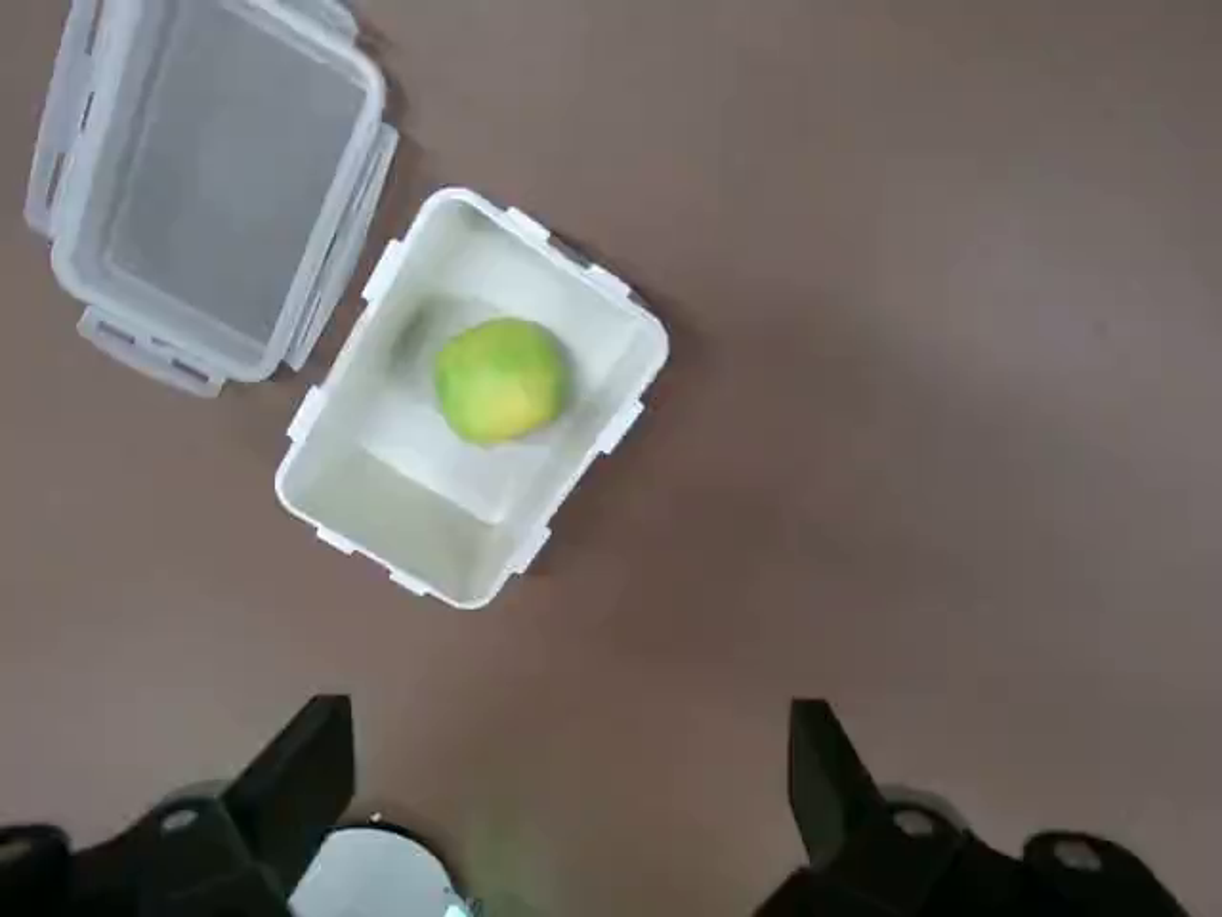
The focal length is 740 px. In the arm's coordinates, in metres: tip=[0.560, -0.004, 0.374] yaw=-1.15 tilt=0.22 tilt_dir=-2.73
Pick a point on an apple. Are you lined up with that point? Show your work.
Apple: pixel (501, 379)
Spot straight below the gripper: (610, 358)
Error right in the image ≈ -0.066 m
Error up in the image ≈ 0.000 m
Image right, in the arm's axes = (cos(yaw), sin(yaw)) = (cos(-1.15), sin(-1.15)) = (0.408, -0.913)
Image up, in the arm's axes = (-sin(yaw), cos(yaw)) = (0.913, 0.408)
Move = error right · image right + error up · image up = -0.066 · (0.408, -0.913) + 0.000 · (0.913, 0.408) = (-0.027, 0.060) m
Goal = tip + move = (0.560, -0.004) + (-0.027, 0.060) = (0.533, 0.056) m
Length of the move = √((-0.027)² + 0.060²) = 0.066 m
Lined up (within 0.02 m)? 0.066 ≥ 0.02, so no
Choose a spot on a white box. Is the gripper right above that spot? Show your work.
White box: pixel (409, 516)
Spot straight below the gripper: (610, 358)
Error right in the image ≈ -0.139 m
Error up in the image ≈ -0.100 m
Image right, in the arm's axes = (cos(yaw), sin(yaw)) = (cos(-1.15), sin(-1.15)) = (0.408, -0.913)
Image up, in the arm's axes = (-sin(yaw), cos(yaw)) = (0.913, 0.408)
Move = error right · image right + error up · image up = -0.139 · (0.408, -0.913) + (-0.100) · (0.913, 0.408) = (-0.148, 0.086) m
Goal = tip + move = (0.560, -0.004) + (-0.148, 0.086) = (0.412, 0.082) m
Length of the move = √((-0.148)² + 0.086²) = 0.171 m
Lined up (within 0.02 m)? 0.171 ≥ 0.02, so no
